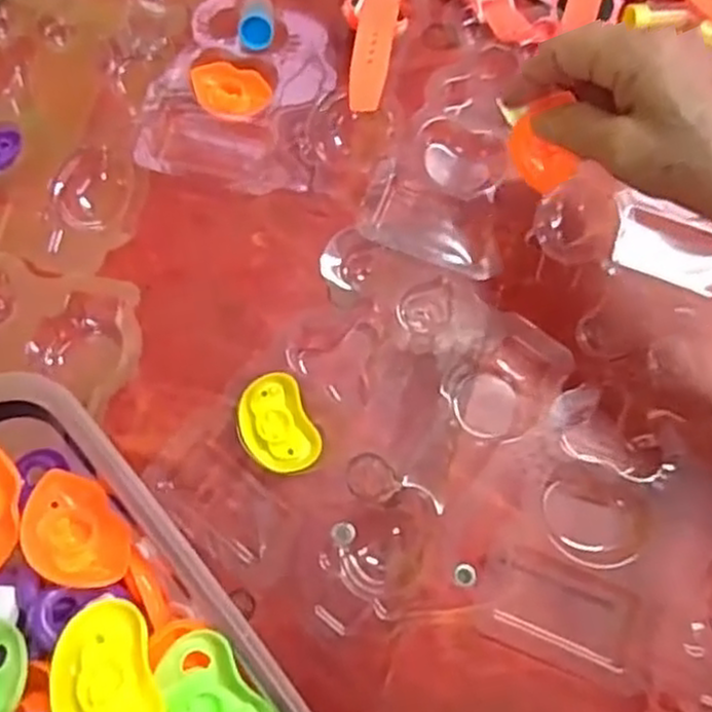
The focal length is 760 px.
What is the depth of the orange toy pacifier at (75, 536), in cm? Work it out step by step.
Edge pixels: (75, 473), (75, 589)
Physical size ≈ 4.0 cm
Size in the image = 589 - 473 = 116 px
Distance from the camera = focal length × physical size / size in the image = 760 × 4.0 / 116 = 26.2 cm
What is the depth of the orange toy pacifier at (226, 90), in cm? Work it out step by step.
Edge pixels: (189, 76), (271, 101)
Physical size ≈ 4.8 cm
Size in the image = √((271 - 189)² + (101 - 76)²) = 86 px
Distance from the camera = focal length × physical size / size in the image = 760 × 4.8 / 86 = 42.4 cm
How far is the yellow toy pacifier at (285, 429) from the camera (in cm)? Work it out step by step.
Edge pixels: (255, 379), (298, 473)
Physical size ≈ 5.0 cm
Size in the image = √((298 - 255)² + (473 - 379)²) = 103 px
Distance from the camera = focal length × physical size / size in the image = 760 × 5.0 / 103 = 36.9 cm
